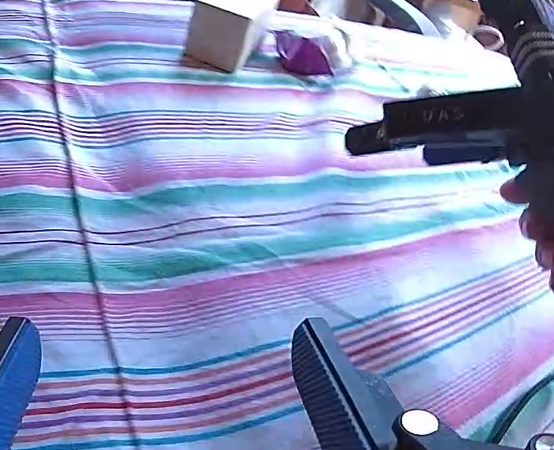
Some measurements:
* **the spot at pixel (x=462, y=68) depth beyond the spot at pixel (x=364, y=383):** 553 millimeters
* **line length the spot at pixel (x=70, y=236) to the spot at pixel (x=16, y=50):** 198 millimeters
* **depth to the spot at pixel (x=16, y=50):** 314 millimeters
